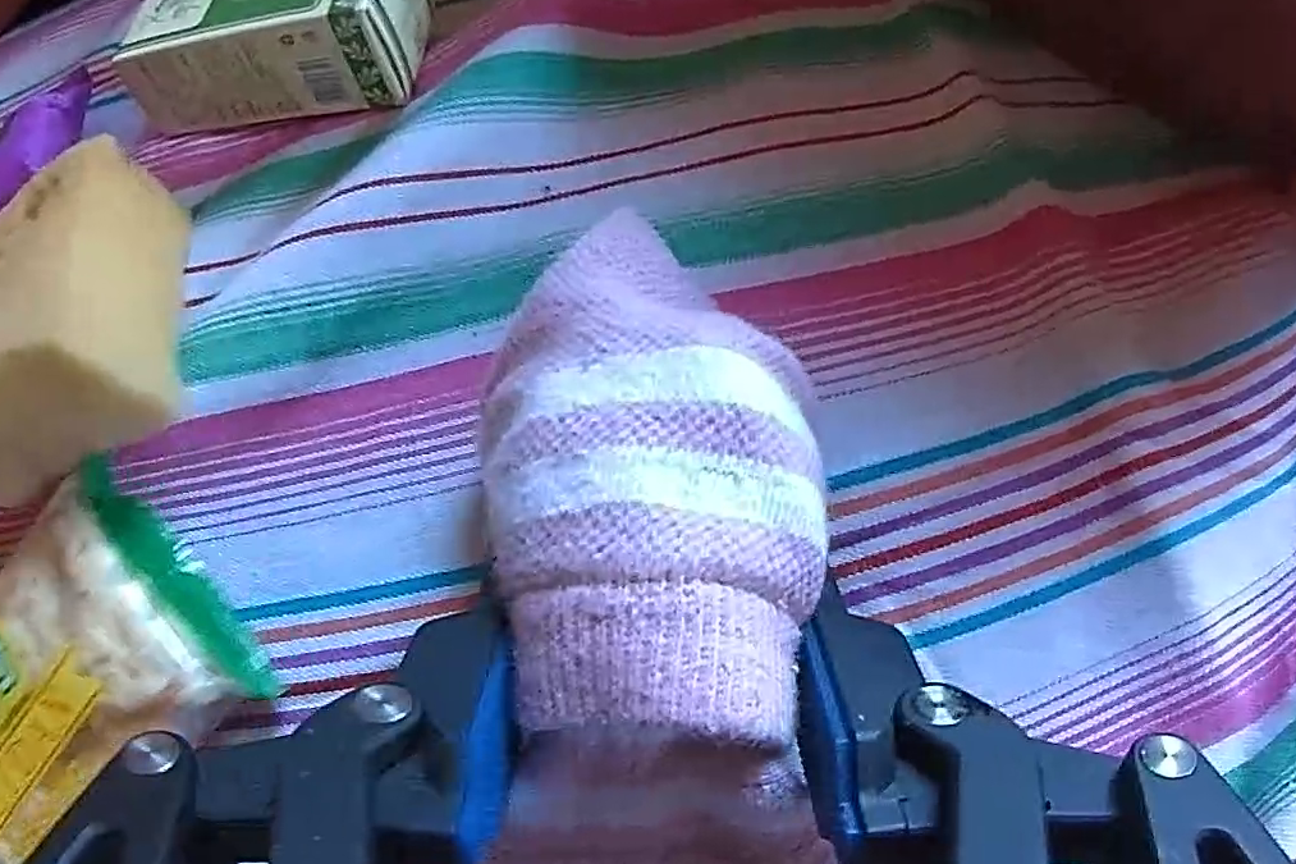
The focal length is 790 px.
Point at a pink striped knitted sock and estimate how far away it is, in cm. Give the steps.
Location: (648, 442)
Edge pixels: (495, 583), (823, 577)
Size in the image = √((823 − 495)² + (583 − 577)²) = 328 px
Physical size ≈ 4.1 cm
Depth = focal length × physical size / size in the image = 790 × 4.1 / 328 = 9.9 cm
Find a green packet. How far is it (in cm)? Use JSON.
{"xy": [100, 638], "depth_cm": 10.1}
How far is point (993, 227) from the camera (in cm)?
14.8
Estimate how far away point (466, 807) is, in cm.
6.7
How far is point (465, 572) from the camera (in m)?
0.125
